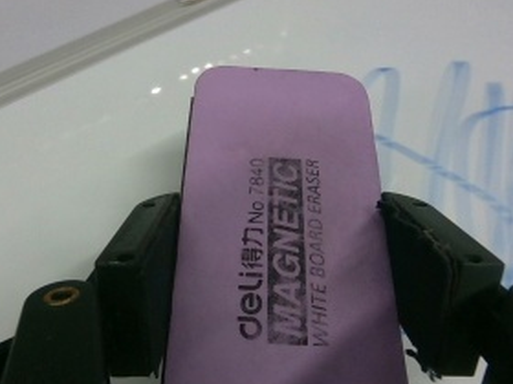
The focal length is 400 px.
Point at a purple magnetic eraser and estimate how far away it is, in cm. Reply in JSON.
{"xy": [286, 352], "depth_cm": 7.4}
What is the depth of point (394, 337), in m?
0.077
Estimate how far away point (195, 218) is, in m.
0.085
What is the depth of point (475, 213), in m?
0.144
